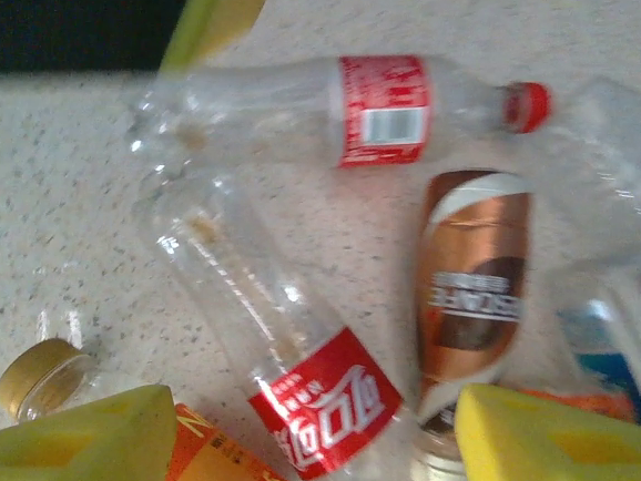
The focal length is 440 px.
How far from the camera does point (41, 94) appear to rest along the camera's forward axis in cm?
27.5

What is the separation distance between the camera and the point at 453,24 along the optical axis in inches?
12.62

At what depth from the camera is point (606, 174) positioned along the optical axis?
0.246 metres

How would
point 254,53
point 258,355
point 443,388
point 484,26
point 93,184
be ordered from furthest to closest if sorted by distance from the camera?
point 484,26 → point 254,53 → point 93,184 → point 443,388 → point 258,355

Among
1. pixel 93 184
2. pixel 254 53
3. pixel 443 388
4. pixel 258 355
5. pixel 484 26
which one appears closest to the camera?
pixel 258 355

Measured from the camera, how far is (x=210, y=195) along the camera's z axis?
264 millimetres

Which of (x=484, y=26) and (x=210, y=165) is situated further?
(x=484, y=26)

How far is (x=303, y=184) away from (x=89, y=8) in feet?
0.706

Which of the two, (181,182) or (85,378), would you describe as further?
(181,182)

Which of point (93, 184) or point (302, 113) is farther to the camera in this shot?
point (93, 184)

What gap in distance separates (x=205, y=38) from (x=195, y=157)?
0.643 feet

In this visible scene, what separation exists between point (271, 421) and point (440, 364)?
8.8 centimetres

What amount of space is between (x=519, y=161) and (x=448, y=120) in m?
0.087

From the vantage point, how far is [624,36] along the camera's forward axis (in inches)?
13.11

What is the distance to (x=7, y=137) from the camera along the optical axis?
0.266 m

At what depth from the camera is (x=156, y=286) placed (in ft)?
0.825

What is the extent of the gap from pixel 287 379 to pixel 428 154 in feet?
0.487

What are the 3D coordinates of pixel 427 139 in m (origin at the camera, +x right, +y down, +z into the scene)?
(0.059, -0.056, 0.241)

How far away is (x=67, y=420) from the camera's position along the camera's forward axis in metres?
0.072

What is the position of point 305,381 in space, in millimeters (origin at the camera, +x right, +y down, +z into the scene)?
(-7, 61, 187)

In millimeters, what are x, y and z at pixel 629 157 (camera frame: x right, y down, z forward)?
(169, -45, 240)

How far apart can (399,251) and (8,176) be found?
0.806ft

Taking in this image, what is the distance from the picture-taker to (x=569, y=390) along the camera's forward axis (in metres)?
0.205
